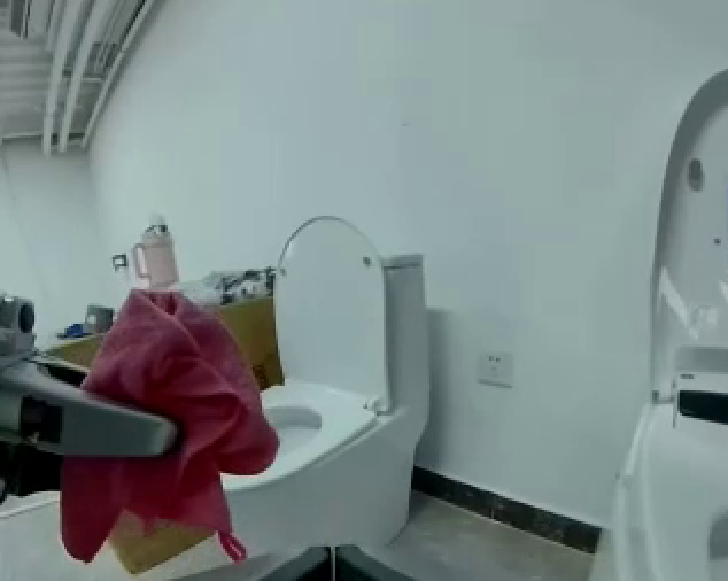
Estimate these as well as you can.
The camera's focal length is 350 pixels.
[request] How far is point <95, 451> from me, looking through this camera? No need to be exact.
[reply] roughly 130 mm
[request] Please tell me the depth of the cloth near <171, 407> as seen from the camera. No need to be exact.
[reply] roughly 168 mm
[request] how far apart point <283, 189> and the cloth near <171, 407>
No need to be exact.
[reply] roughly 1108 mm
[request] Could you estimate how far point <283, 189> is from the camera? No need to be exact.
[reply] roughly 1184 mm
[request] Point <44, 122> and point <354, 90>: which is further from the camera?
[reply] point <44, 122>
